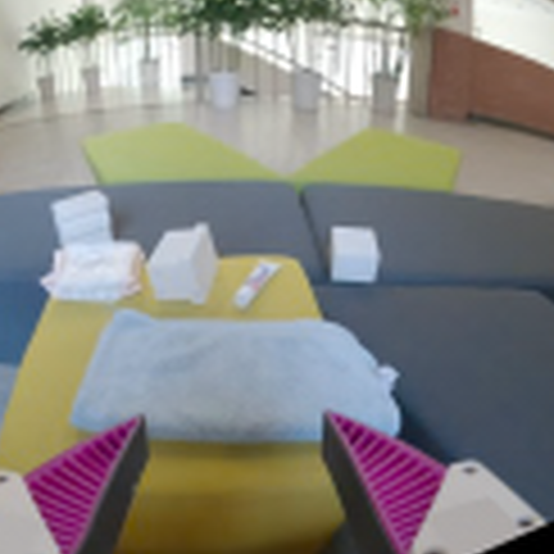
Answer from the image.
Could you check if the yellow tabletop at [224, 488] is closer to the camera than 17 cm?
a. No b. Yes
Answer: a
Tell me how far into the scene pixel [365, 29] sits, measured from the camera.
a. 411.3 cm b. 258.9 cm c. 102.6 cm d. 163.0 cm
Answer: a
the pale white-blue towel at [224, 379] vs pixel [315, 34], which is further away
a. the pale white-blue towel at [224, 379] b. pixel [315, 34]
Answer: b
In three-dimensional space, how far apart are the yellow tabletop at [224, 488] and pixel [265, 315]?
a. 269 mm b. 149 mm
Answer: a
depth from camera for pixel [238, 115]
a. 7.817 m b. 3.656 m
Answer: b
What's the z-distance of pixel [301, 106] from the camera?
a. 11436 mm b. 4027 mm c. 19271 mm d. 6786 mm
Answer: b
